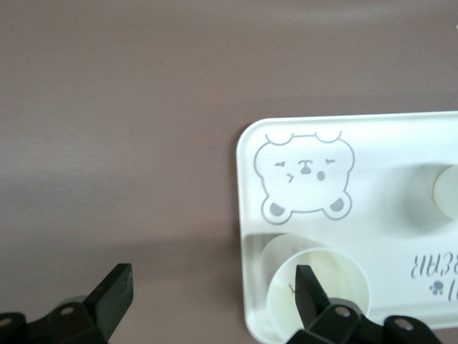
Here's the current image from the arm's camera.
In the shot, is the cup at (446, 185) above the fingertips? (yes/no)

Yes

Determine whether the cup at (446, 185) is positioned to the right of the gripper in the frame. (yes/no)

Yes

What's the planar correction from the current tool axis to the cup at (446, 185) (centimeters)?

22.8 centimeters to the right and 4.1 centimeters up

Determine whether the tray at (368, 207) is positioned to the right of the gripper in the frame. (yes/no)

Yes

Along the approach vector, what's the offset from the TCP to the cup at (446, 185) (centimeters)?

Roughly 11.9 centimeters

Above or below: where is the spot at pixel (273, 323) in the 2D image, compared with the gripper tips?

Below

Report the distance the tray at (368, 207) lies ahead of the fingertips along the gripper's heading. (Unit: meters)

Roughly 0.122 meters

